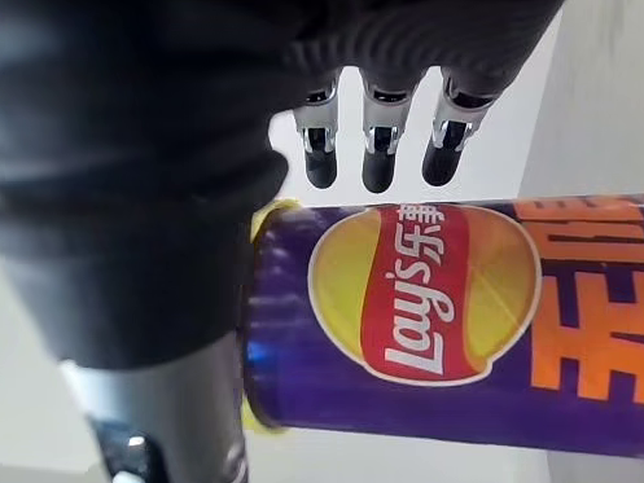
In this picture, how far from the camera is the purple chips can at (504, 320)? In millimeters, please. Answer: 77 millimeters
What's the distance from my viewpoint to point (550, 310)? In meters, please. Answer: 0.077 meters
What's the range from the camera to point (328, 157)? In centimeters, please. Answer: 17.3 centimeters
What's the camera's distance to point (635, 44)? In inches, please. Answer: 12.5 inches
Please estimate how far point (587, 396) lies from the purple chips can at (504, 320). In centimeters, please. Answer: 2.1 centimeters
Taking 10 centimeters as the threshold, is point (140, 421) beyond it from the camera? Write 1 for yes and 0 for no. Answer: 0
